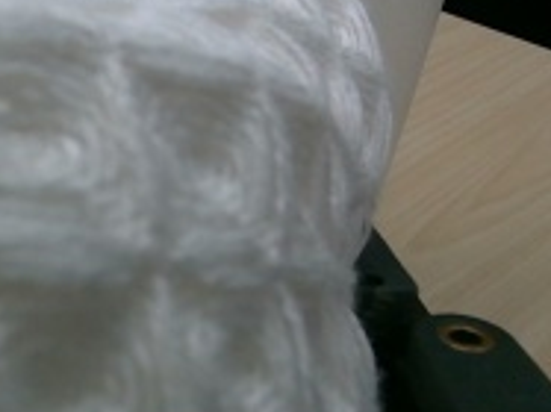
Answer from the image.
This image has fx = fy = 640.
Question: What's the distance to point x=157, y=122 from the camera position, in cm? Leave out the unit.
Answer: 5.7

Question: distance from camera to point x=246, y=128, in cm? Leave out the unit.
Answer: 6.3

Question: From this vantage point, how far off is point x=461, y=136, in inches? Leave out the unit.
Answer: 15.3

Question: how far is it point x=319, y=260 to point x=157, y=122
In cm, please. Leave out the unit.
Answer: 2.4

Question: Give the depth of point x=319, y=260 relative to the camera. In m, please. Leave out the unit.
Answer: 0.071

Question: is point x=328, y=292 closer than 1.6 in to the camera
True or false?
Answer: False.

